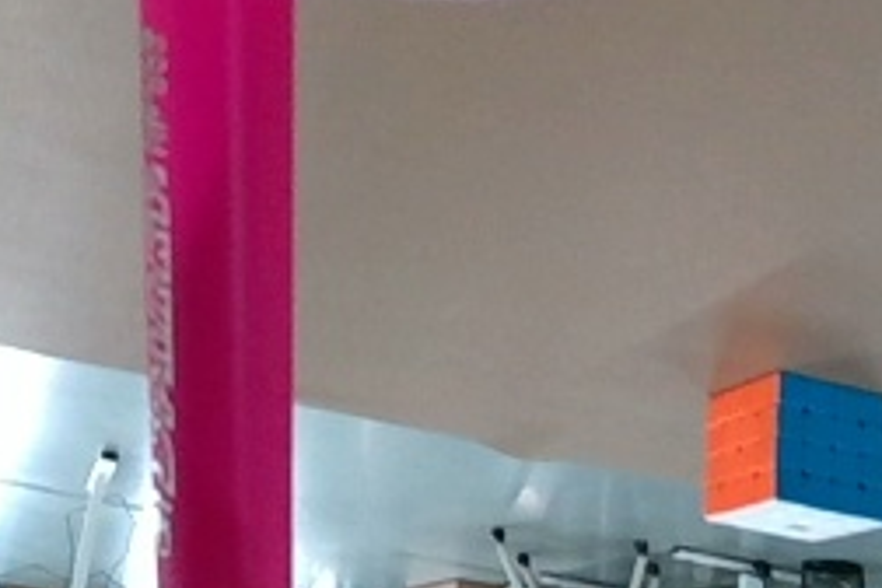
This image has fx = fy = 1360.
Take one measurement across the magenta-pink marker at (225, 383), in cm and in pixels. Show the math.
Real span ≈ 1.4 cm
Edge pixels: (152, 383), (292, 383)
Span in the image = 292 − 152 = 140 px
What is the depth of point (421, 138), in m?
0.424
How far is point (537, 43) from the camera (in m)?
0.362
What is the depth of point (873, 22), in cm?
33.2
